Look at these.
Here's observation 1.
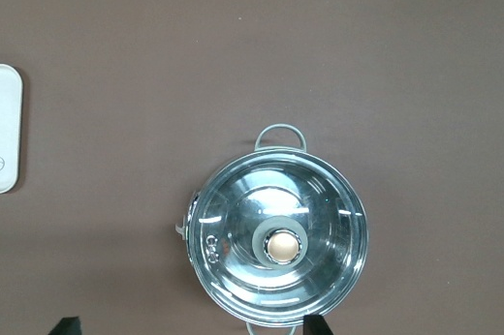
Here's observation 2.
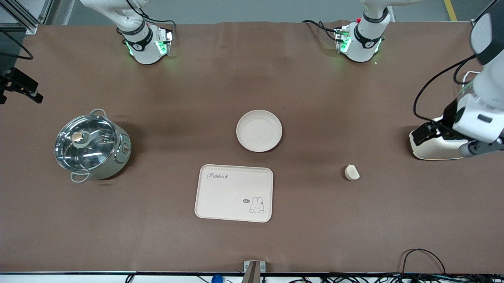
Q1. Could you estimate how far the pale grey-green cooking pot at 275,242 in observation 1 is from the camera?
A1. 45.1 cm

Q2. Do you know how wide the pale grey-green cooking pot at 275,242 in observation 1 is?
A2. 24.1 cm

